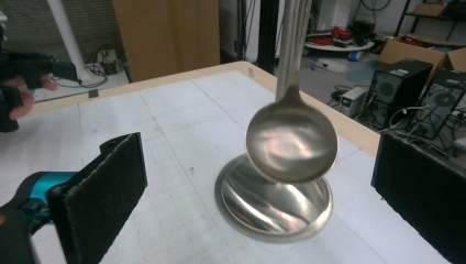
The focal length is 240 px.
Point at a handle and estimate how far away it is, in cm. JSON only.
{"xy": [290, 53], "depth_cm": 20.1}
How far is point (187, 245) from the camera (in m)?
0.244
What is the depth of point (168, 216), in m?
0.274
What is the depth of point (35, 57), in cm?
34.5
